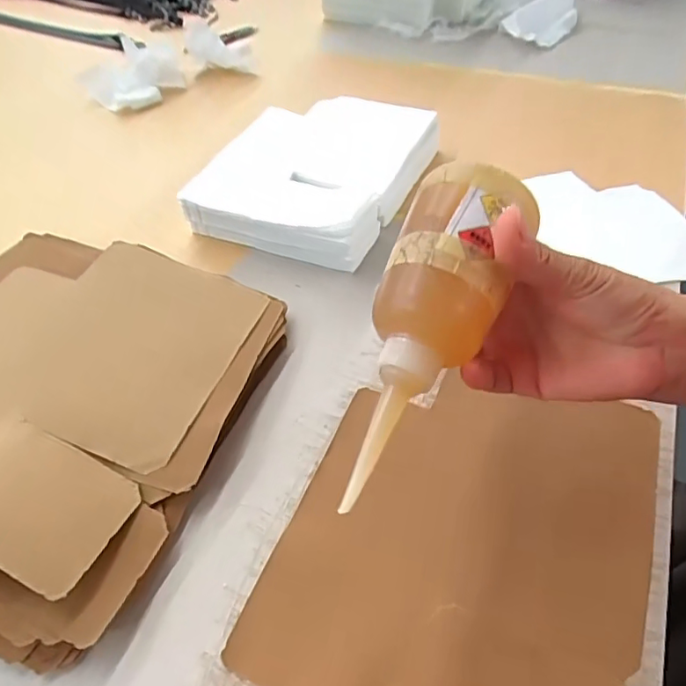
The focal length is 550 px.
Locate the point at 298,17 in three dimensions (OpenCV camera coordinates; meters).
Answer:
(-0.072, -0.529, 0.887)

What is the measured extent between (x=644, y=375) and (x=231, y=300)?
290mm

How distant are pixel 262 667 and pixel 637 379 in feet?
0.78

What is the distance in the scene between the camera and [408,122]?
0.58 m

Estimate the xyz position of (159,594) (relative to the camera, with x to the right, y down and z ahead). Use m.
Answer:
(-0.101, 0.138, 0.301)

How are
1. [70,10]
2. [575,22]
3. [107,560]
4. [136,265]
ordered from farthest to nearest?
[70,10], [575,22], [136,265], [107,560]

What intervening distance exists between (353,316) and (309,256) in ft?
0.25

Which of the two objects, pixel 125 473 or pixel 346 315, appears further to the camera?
pixel 346 315

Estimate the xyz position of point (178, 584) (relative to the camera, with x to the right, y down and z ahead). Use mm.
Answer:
(-91, 134, 303)

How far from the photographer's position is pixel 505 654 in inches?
10.76

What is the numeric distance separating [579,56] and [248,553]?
83.8cm

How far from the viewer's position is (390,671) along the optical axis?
27.4 centimetres

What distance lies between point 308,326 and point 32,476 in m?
0.21

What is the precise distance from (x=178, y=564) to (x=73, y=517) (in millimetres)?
63

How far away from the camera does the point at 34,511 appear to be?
0.30 m

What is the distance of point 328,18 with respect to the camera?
2.985ft

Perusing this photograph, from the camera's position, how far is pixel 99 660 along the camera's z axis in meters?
0.28

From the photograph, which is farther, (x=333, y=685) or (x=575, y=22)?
(x=575, y=22)

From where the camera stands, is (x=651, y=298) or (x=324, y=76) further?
(x=324, y=76)

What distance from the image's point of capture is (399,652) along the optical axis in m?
0.28

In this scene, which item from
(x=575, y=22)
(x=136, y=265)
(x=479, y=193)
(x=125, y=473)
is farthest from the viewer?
(x=575, y=22)

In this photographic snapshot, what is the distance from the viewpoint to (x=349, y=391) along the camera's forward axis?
1.277ft

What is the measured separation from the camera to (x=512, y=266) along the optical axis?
250 mm
